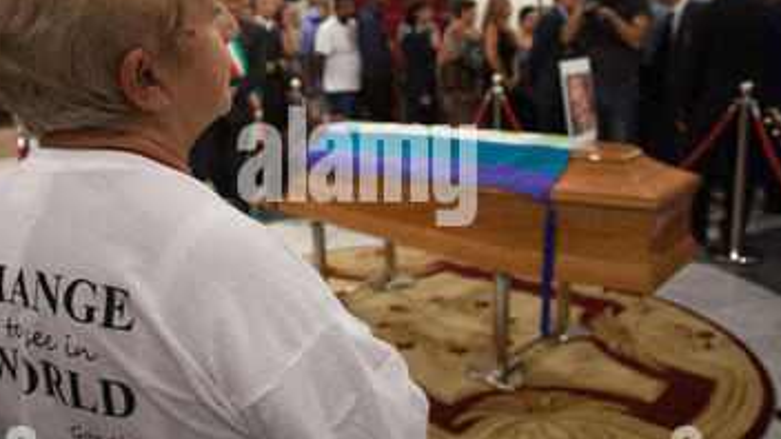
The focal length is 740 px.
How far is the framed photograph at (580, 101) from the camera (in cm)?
255.6
